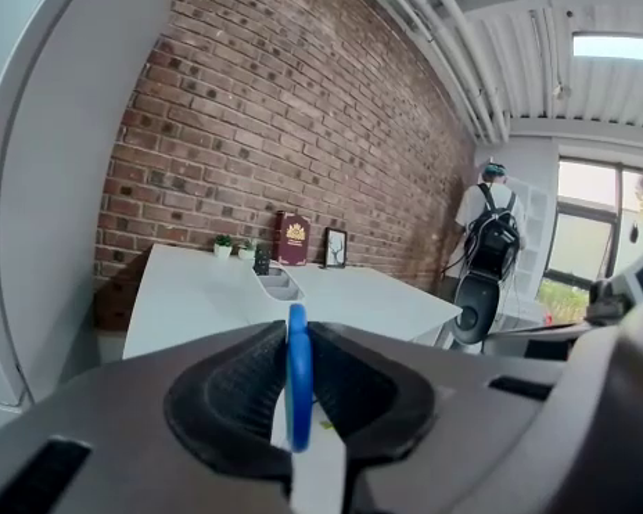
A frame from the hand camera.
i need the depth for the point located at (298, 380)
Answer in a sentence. I'd say 0.095 metres.
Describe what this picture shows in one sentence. A gripper holds an upright blue object in front of a white table by a brick wall, while a person wearing a black backpack stands near a window.
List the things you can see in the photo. There is a gripper holding a blue object, a white table, two small potted plants, a dark red box or book, a framed picture, a divided tray, a brick wall, a person with a backpack, a chair, white shelves, windows and ceiling pipes.
